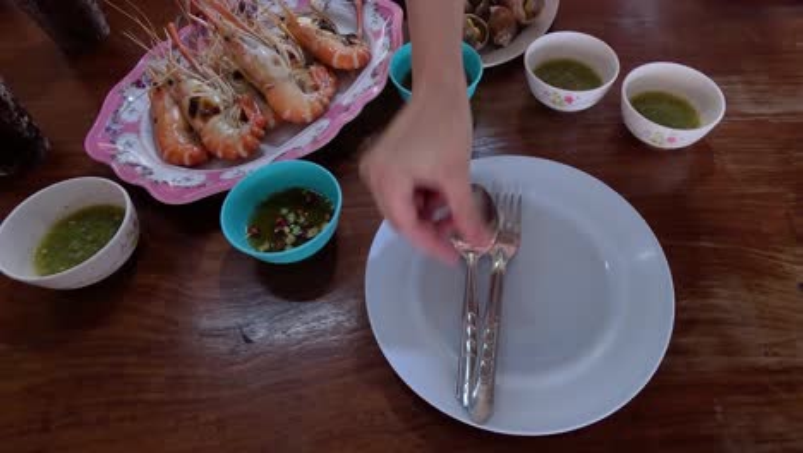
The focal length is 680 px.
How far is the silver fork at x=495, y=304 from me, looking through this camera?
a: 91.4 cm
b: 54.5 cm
b
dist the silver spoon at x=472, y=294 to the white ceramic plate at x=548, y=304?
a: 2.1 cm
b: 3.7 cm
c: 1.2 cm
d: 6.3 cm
d
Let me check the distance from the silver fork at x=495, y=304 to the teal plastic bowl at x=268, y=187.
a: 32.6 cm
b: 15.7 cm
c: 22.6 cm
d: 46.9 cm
c
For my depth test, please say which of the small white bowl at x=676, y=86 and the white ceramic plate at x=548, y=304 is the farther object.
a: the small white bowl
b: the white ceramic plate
a
